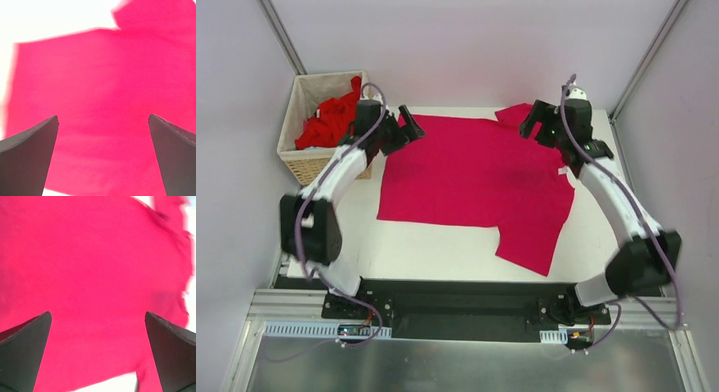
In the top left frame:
As for point (x=18, y=88) and point (x=131, y=41), the farther away is point (x=18, y=88).
Looking through the camera, the shirt at pixel (x=108, y=77) is about 0.459 m away.
The distance from the camera to point (x=94, y=99) comes out to 0.464 m.
In this image, the depth of point (x=105, y=133) is roughly 0.428 m.
The z-distance from the camera to point (x=105, y=172) is 0.403 m.
